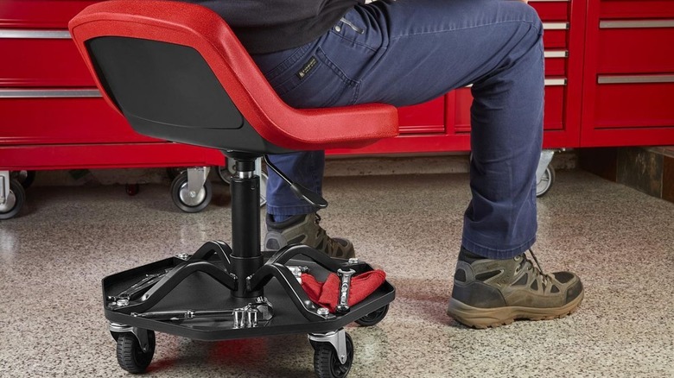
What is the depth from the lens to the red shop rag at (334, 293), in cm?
355.3
